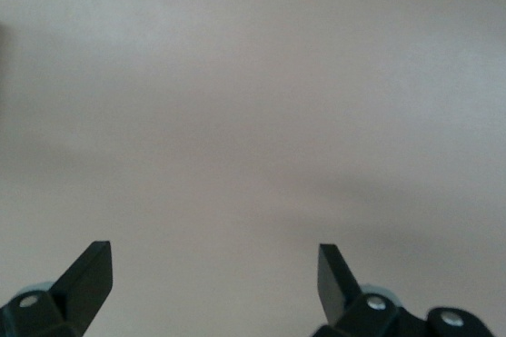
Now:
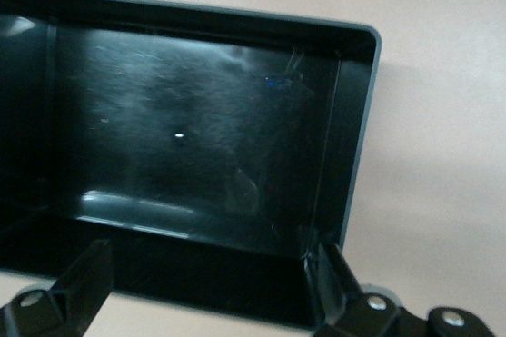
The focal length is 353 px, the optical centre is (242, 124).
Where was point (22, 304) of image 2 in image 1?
on the gripper
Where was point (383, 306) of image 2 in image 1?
on the gripper
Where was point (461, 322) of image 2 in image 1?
on the gripper
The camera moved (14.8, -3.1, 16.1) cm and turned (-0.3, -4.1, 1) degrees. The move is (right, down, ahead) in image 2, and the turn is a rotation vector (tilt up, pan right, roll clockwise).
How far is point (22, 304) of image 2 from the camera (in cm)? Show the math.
In image 1: it moves with the camera, so can't triangulate
Estimated depth ~ 10.2 cm
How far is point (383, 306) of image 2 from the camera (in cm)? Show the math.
In image 1: it moves with the camera, so can't triangulate
Estimated depth ~ 10.2 cm
